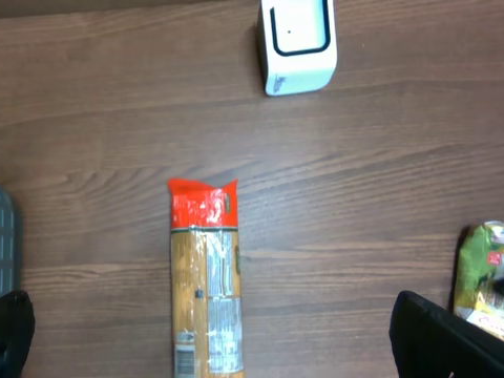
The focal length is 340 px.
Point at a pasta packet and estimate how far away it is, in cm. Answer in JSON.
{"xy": [207, 284], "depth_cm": 40.2}
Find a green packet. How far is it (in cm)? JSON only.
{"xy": [475, 261], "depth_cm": 41.6}
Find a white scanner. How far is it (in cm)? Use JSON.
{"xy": [298, 44], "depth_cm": 42.9}
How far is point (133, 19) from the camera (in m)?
0.517
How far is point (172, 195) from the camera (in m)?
0.446
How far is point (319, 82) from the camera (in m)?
0.466
